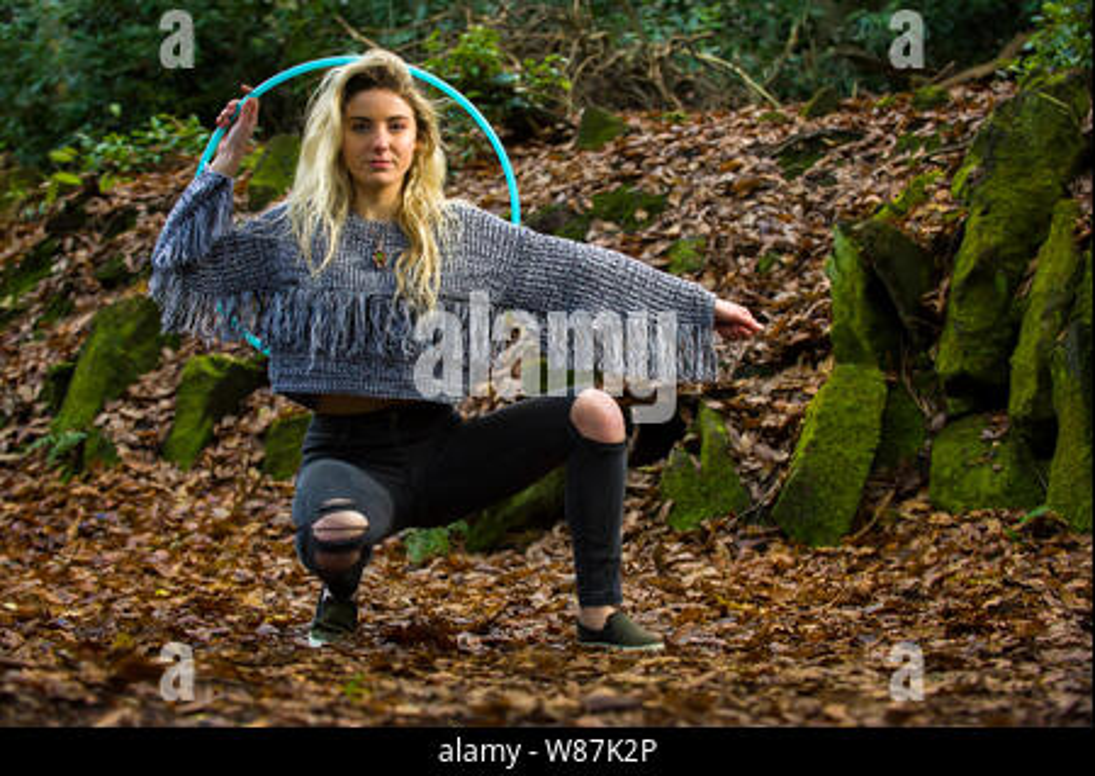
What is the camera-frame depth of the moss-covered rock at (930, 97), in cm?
769.5
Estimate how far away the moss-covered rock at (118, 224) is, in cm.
936.7
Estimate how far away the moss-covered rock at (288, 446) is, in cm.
673.0
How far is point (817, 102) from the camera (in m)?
8.312
